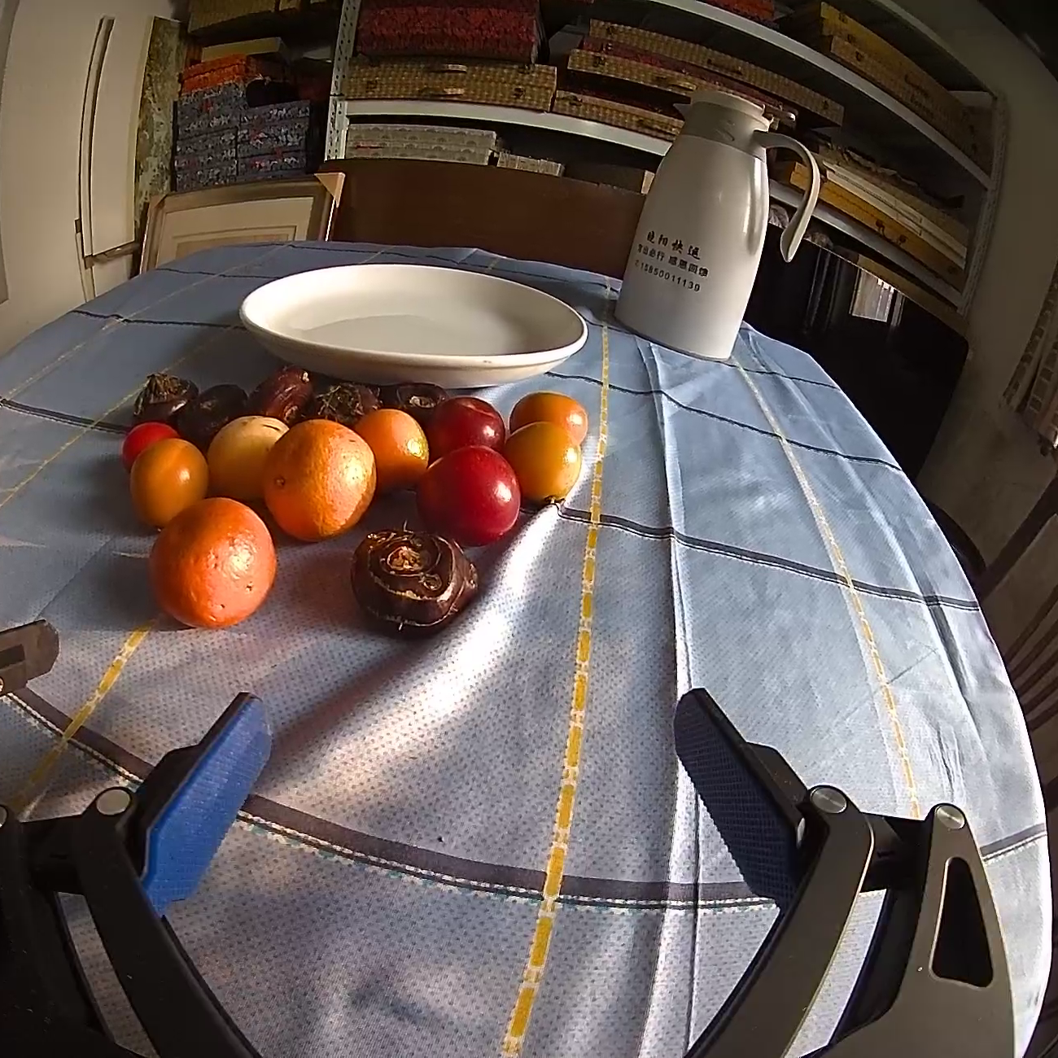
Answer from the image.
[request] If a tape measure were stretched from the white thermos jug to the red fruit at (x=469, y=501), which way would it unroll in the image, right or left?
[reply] left
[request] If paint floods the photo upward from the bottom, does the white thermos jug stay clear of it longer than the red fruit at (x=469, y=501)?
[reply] yes
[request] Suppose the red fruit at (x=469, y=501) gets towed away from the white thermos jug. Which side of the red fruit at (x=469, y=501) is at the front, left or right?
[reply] left
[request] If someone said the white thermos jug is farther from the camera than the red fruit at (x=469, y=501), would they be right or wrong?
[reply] right
